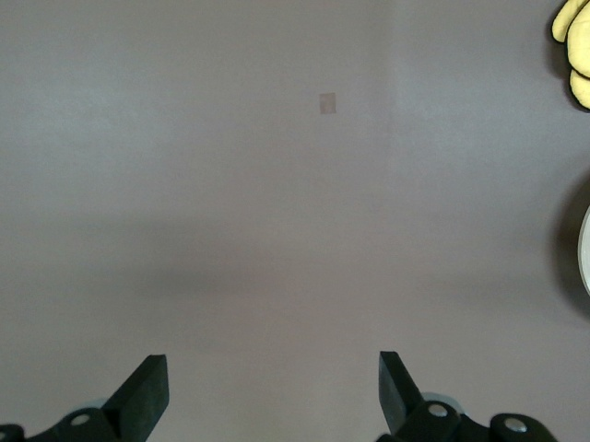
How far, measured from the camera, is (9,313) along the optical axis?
1.959 feet

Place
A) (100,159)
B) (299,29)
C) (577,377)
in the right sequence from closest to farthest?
(299,29), (100,159), (577,377)

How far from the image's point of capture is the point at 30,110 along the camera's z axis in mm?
544

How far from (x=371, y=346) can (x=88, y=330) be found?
0.476 meters

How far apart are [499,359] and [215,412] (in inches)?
19.36

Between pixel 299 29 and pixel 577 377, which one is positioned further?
pixel 577 377

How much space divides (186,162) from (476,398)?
24.36 inches

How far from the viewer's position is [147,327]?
0.596 meters

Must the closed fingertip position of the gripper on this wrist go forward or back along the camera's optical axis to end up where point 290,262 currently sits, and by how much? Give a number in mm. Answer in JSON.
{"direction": "forward", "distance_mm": 409}

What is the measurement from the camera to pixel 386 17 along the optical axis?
0.512 meters

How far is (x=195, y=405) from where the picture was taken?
618 millimetres

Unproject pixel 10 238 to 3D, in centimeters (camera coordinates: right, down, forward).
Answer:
(-46.8, 2.3, 57.7)

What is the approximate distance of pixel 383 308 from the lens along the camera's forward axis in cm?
58.1

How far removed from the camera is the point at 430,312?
58.1 centimetres

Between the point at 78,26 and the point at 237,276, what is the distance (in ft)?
1.455

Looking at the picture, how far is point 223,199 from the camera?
0.559 meters

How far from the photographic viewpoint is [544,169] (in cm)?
54.1

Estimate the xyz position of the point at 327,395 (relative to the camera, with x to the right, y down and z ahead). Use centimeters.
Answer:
(5.1, 29.2, 60.9)

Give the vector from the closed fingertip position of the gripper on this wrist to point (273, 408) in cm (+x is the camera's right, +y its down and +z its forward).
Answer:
(-3.2, 25.6, 45.1)

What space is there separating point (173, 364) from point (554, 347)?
0.638m

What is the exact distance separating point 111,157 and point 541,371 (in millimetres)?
784

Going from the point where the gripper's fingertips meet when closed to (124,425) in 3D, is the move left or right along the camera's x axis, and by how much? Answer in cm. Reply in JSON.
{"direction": "left", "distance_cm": 4.6}

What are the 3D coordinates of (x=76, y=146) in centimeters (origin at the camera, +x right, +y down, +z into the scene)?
(-34.4, -12.2, 55.1)

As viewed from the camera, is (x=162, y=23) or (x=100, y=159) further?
(x=100, y=159)

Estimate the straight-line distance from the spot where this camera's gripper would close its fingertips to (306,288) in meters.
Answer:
0.418

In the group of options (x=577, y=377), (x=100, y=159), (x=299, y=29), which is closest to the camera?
(x=299, y=29)
